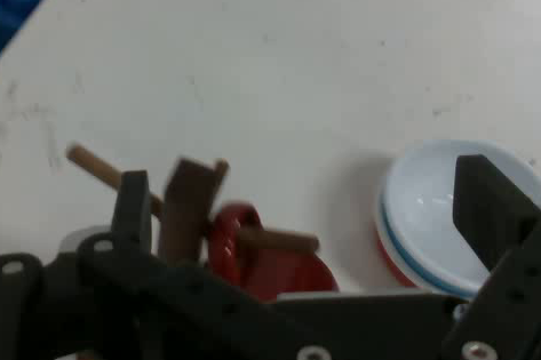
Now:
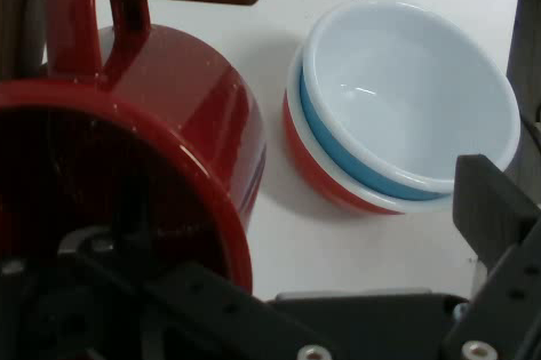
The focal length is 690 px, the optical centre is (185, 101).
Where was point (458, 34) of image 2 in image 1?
[511, 159]
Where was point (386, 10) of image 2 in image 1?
[450, 144]
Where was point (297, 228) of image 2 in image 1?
hidden
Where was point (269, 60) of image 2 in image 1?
[363, 178]
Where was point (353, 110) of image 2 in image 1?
[434, 219]
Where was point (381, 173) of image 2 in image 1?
[450, 282]
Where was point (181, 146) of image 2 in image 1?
hidden
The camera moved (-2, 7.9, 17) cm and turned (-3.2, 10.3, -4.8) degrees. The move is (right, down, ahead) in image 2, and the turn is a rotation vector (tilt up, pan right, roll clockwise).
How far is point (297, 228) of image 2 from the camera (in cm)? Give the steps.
In image 1: hidden, so can't triangulate
Depth by eye ≈ 47.2 cm
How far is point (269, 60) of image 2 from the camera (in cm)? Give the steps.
In image 1: (363, 178)
Lens distortion: small
Without the rotation = (363, 178) rotated by (3.2, -10.3, 4.8) degrees = (230, 147)
Shift in y = 147 − 60 = 87 px
Pixels from centre = 147 − 101 = 46 px
Depth = (focal length × move down − pixels from centre × move ahead) / shift = (690 × 7.9 − 46 × 17) / 87 = (5451 − 782) / 87 = 4669 / 87 = 53.7 cm
